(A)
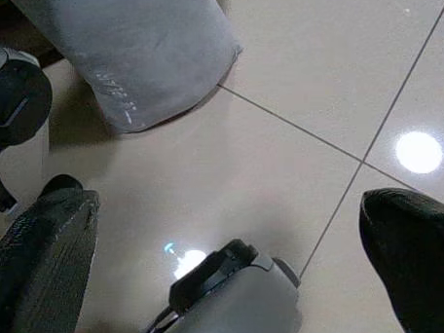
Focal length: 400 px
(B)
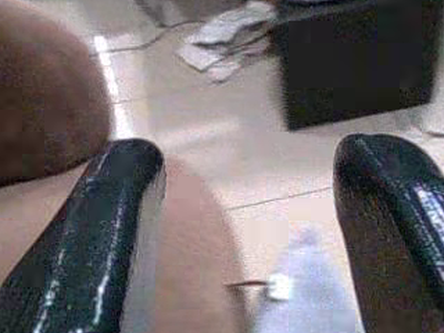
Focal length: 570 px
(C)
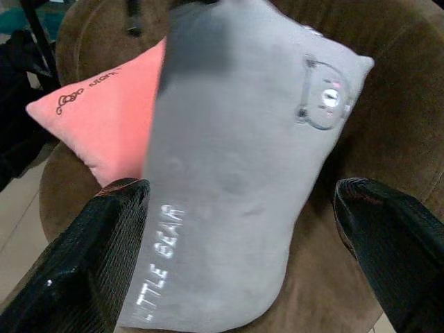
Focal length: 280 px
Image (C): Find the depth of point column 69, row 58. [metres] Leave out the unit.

0.63

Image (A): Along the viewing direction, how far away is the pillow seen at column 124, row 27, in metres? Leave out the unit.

0.43

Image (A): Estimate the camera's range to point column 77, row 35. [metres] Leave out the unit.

0.41

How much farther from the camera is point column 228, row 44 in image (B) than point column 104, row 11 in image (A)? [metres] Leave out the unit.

1.26

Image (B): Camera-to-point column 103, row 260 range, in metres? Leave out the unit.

0.07

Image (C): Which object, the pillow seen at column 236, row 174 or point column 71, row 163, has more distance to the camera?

point column 71, row 163

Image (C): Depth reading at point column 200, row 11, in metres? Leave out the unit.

0.26

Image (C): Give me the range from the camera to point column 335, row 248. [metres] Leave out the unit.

0.49

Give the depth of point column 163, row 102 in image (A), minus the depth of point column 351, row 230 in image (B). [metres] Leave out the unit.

0.50

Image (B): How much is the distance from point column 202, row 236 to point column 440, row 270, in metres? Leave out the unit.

0.63

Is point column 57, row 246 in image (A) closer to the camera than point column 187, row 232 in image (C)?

yes

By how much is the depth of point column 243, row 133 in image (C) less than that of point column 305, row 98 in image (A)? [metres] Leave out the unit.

0.40

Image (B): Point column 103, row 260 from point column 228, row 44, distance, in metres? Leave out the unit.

1.63

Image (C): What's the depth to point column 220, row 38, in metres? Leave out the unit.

0.27

